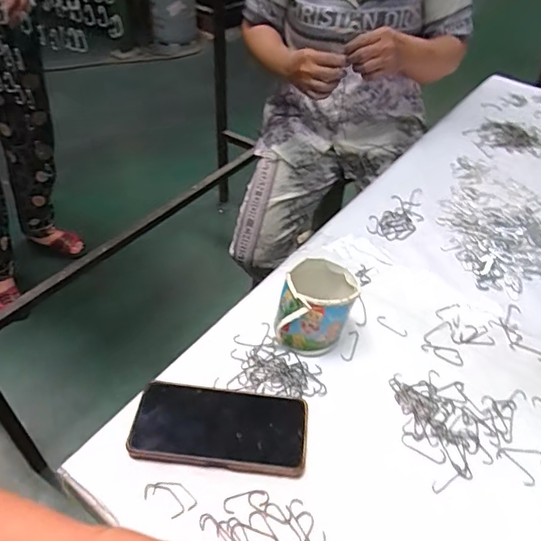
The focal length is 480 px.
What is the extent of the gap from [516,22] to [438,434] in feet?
4.78

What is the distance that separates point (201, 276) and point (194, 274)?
25mm

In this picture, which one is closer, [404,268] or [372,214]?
[404,268]

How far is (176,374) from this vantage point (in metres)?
0.52

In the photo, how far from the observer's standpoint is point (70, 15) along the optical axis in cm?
101.1

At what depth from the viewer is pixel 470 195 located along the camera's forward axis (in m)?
0.81

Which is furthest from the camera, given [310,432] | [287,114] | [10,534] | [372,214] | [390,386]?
[287,114]

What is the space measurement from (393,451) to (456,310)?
21.8 cm

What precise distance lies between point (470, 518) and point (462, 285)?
0.998 ft

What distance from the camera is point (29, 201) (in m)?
1.70

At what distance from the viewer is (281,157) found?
1.11 metres

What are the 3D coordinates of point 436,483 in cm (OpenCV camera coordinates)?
(15.6, 19.9, 44.8)

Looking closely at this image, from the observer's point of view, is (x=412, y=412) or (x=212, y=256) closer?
(x=412, y=412)

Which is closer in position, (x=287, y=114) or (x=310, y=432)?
(x=310, y=432)

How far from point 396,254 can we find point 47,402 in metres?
1.32

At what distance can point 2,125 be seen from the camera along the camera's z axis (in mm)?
1453

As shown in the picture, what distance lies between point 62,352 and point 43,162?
0.64 metres

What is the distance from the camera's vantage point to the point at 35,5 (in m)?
0.94

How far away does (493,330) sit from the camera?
0.59 m

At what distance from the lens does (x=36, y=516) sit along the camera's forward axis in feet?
0.95

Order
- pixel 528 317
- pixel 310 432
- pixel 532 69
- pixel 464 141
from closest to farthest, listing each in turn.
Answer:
1. pixel 310 432
2. pixel 528 317
3. pixel 464 141
4. pixel 532 69

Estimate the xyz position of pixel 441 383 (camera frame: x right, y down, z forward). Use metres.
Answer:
(0.190, 0.125, 0.530)

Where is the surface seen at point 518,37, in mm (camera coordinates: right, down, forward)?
(775, -730, 1496)
